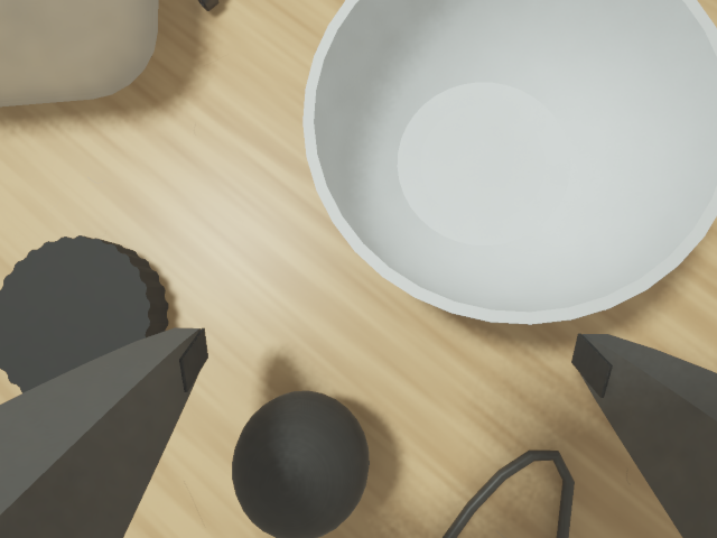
can u tell if the point at (650,38) is left or right of gripper

right

Which way, and how far, should the hand shift sideways to be centered on the bowl @ (517,147)? No need to be exact.

right 5 centimetres

What's the vertical misalignment between the gripper heading and the bowl @ (517,147), seen in the wrist cam? No need to be exact.

up 5 centimetres

Moving forward 4 centimetres along where it's aimed, does the hand stay short of the cap @ (75,307)? Reply YES or NO.

NO

How far is the point at (435,173) from the fingertips, broken down into sideways, up-down and forward-back? No need to be exact.

right 2 centimetres; up 4 centimetres; forward 5 centimetres

Along the approach axis, how far is the bowl @ (517,147) ahead of the jaws? No need to be exact.

around 5 centimetres

Question for the scene: gripper goes 6 centimetres ahead in its facing direction — is the point at (650,38) still beyond it? Reply YES or NO.

NO

The gripper tips — how far from the ball @ (300,465)? No need to be exact.

around 4 centimetres

